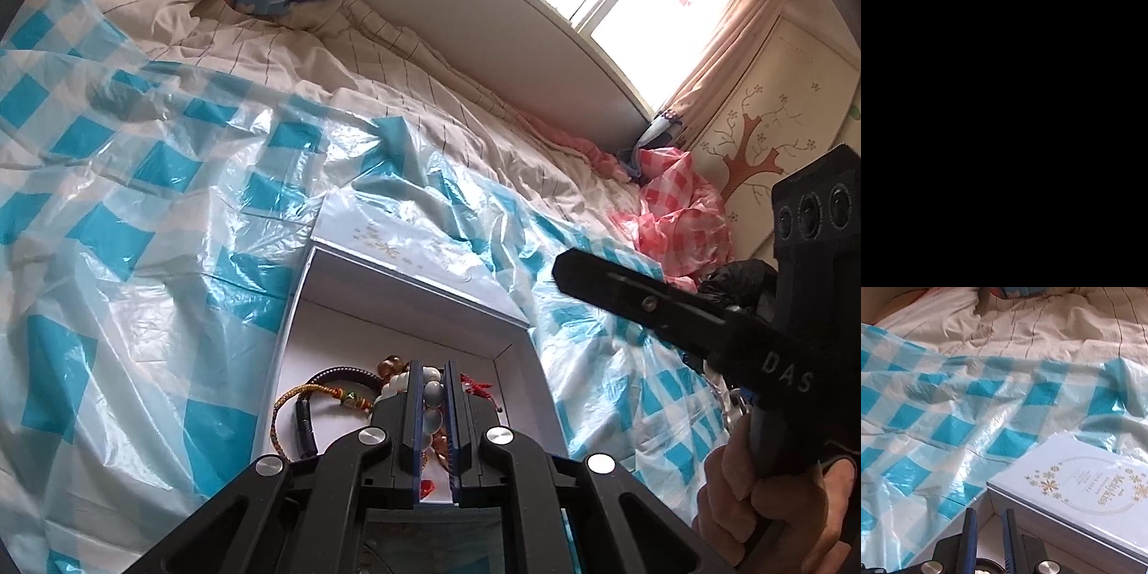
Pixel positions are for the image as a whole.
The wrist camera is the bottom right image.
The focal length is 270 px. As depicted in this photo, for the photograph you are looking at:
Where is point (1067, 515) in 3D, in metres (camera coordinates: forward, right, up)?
(0.221, 0.056, -0.073)

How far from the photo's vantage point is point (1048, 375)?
456mm

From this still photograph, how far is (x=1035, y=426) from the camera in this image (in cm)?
38.4

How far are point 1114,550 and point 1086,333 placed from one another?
0.495 meters

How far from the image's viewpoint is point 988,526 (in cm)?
27.7

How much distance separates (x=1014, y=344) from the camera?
1.893ft

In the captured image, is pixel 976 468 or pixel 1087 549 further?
pixel 976 468

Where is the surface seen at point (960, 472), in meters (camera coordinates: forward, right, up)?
(0.336, -0.056, -0.055)

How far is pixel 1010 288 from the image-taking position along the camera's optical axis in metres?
0.732

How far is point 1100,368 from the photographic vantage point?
417mm

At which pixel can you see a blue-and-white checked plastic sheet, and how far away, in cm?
[911,422], 45.6 cm

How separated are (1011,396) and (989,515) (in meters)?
0.230

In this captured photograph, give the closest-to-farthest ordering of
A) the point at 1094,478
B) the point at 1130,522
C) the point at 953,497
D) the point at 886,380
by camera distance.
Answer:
the point at 1130,522 → the point at 1094,478 → the point at 953,497 → the point at 886,380

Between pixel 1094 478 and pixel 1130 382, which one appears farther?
pixel 1130 382

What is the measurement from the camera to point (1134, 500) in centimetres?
23.3

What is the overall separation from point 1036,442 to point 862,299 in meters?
0.869

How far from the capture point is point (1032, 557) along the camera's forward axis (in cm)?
8.4
